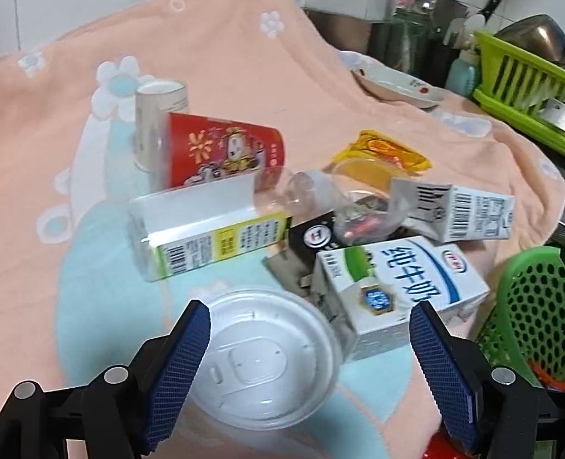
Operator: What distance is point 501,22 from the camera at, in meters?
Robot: 0.627 meters, roughly.
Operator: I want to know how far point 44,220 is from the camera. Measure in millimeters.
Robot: Somewhere near 271 millimeters.
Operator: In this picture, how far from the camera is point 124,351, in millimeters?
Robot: Around 195 millimeters.
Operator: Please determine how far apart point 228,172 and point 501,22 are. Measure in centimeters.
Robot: Just about 84.4 centimeters.
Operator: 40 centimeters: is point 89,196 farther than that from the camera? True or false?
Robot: false
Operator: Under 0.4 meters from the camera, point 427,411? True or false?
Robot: true
